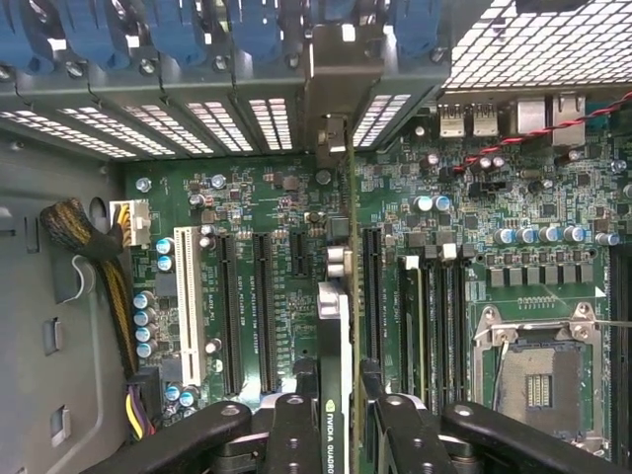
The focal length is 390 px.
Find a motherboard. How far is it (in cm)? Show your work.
Position in the image: (484, 261)
Edge pixels: (134, 289), (608, 289)
Size in the image = 608 − 134 = 474 px
Physical size ≈ 27.4 cm
Depth = focal length × physical size / size in the image = 390 × 27.4 / 474 = 22.5 cm
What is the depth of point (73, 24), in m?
0.093
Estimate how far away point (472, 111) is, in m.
0.203
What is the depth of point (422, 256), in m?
0.210
